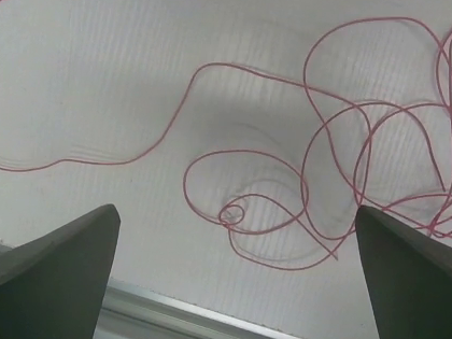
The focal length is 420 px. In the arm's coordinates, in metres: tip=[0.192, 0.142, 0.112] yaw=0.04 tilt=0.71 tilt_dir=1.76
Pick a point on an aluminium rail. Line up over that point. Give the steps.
Aluminium rail: at (160, 336)
Going straight down, the gripper lands at: (257, 167)
Offset right in the image ≈ -0.067 m
Offset up in the image ≈ -0.120 m
Image right, in the arm's axes = (cos(yaw), sin(yaw)) = (cos(0.04), sin(0.04)) = (0.999, 0.040)
Image up, in the arm's axes = (-sin(yaw), cos(yaw)) = (-0.040, 0.999)
Move = offset right · image right + offset up · image up = -0.067 · (0.999, 0.040) + (-0.120) · (-0.040, 0.999) = (-0.062, -0.123) m
Target = tip + move = (0.192, 0.142) + (-0.062, -0.123) = (0.130, 0.019) m
Distance to move = √((-0.062)² + (-0.123)²) = 0.138 m
Lined up before the move (within 0.02 m)? 0.138 ≥ 0.02, so no
